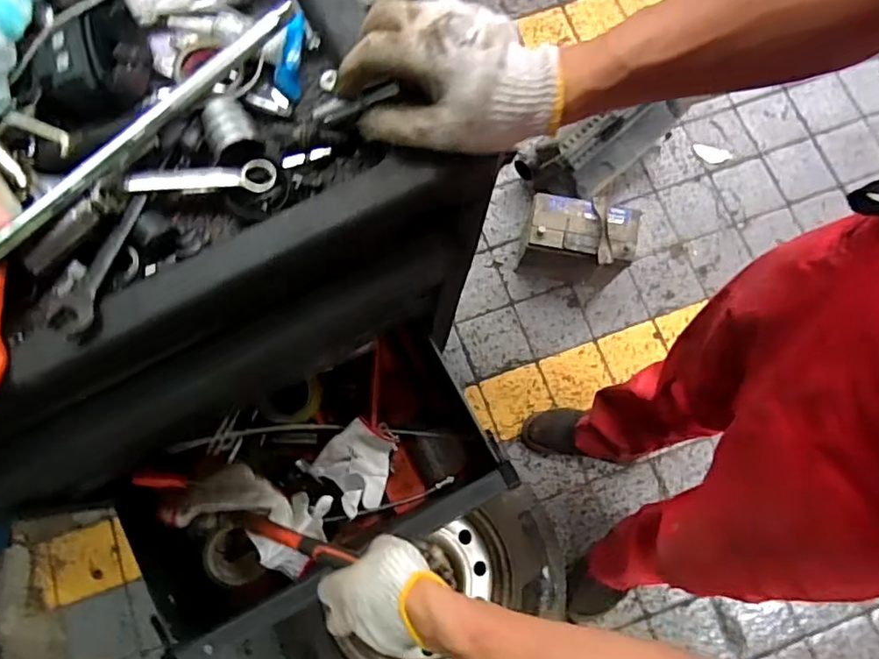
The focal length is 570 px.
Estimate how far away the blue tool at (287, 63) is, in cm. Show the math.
Opposite edges: (298, 9), (291, 103)
True span parallel to the image plane ≈ 7.8 cm
Apparent span = √((298 - 291)² + (103 - 9)²) = 94 px
Depth = focal length × true span / apparent span = 570 × 7.8 / 94 = 47.3 cm
